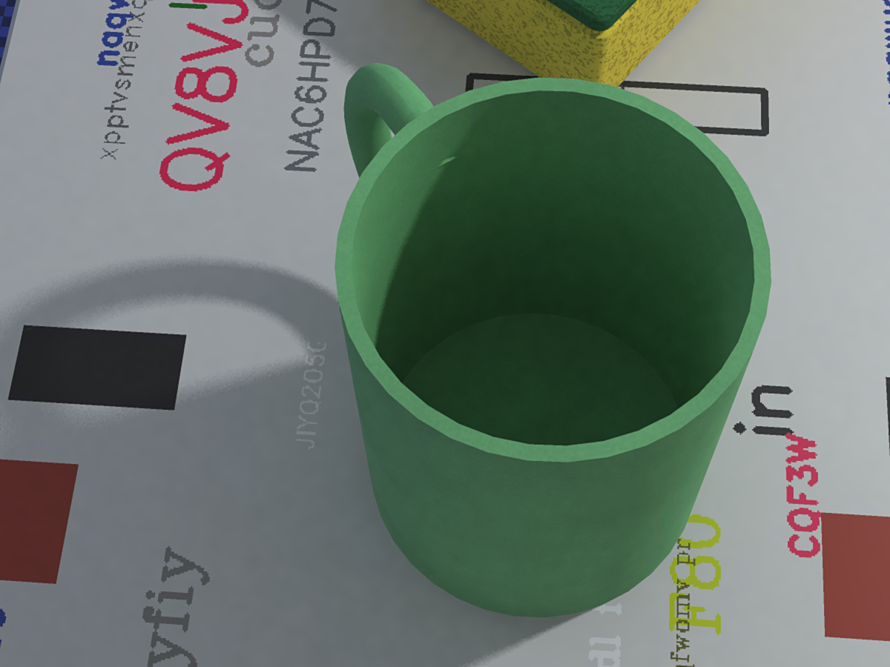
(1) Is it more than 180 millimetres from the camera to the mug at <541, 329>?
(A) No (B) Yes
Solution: B
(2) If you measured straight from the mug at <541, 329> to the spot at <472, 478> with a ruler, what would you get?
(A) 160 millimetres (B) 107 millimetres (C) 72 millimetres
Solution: B
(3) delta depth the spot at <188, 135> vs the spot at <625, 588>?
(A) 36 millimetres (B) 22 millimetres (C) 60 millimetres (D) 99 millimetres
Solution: C
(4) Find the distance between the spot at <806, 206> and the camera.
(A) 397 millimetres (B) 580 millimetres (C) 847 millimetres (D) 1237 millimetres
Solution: A
